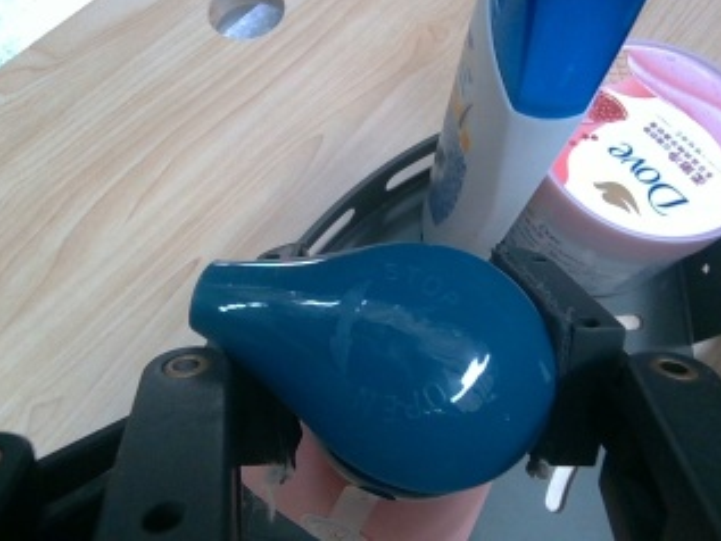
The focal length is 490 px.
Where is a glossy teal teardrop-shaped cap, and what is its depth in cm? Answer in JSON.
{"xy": [390, 337], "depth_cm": 7.3}
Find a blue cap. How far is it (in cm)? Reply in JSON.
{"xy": [560, 35], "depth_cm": 11.2}
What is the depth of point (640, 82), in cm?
20.5
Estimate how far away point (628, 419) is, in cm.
7.1
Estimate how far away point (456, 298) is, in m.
0.077
